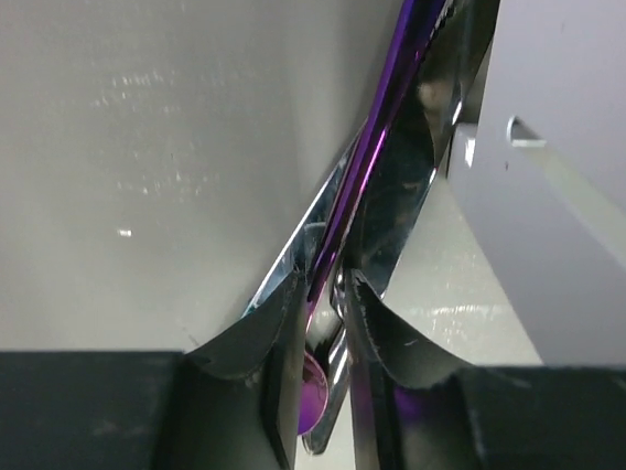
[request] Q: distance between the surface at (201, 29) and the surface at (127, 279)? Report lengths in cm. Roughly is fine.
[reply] 9 cm
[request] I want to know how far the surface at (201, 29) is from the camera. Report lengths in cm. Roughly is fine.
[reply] 11 cm
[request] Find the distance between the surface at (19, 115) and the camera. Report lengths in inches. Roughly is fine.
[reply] 5 in
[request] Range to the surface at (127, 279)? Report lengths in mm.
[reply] 158 mm
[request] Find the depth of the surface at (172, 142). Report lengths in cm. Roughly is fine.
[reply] 13 cm
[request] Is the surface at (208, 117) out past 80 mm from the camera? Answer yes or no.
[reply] Yes
